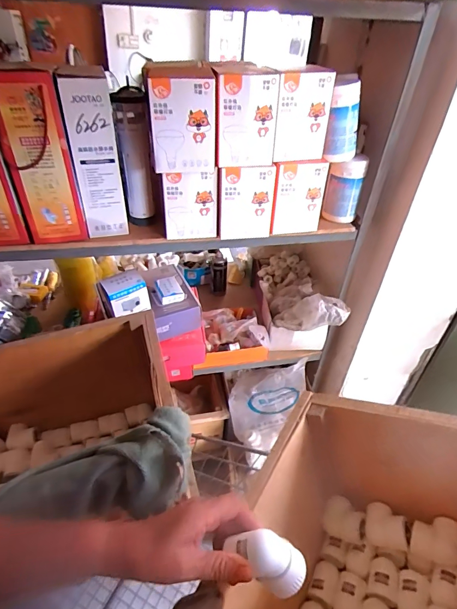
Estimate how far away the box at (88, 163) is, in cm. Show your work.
Opposite edges: (78, 66), (111, 237)
Physical size ≈ 38.1 cm
Size in pixels = √((111 − 78)² + (237 − 66)²) = 174 px
Focal length ≈ 370 px
Distance = focal length × physical size ÷ size in pixels = 370 × 38.1 ÷ 174 = 81.0 cm
